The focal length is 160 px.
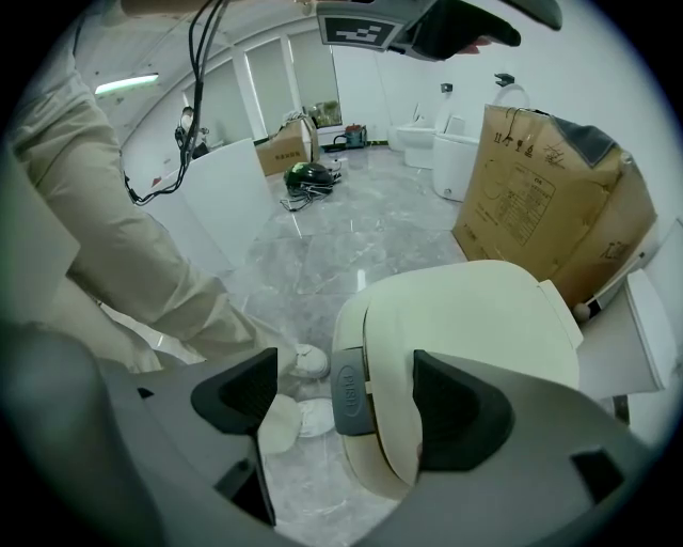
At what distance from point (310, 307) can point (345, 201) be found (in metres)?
0.844

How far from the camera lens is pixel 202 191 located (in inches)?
21.23

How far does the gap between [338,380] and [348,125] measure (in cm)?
362.2

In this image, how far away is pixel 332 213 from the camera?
1.028 m

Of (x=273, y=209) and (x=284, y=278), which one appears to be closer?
(x=284, y=278)

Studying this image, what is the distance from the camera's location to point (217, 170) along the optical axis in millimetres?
599

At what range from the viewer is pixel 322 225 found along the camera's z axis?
37.12 inches

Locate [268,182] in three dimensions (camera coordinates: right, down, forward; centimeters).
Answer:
(-92.1, -113.4, 174.9)

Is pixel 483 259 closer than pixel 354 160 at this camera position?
Yes

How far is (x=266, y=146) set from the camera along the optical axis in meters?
1.687

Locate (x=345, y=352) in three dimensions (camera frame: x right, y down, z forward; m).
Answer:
(0.002, 0.063, 0.123)

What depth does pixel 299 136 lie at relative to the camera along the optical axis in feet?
5.308

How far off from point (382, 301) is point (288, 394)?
1.554 feet

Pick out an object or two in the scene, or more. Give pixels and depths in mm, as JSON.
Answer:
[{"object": "grey push latch", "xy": [349, 390], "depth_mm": 102}]

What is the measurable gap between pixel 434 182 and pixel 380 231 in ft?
2.392

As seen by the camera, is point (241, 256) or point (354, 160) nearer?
point (241, 256)

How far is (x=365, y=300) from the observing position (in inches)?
6.16

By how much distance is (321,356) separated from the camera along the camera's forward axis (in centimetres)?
43.6
